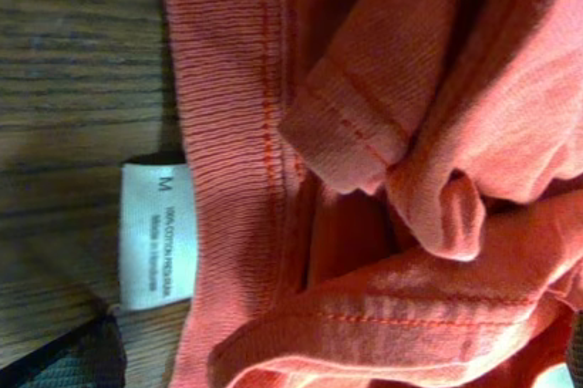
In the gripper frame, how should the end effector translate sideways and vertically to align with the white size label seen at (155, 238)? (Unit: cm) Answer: Go 3.7 cm left and 2.1 cm up.
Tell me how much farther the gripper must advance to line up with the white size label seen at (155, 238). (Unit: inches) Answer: I'd say 0.2 in.
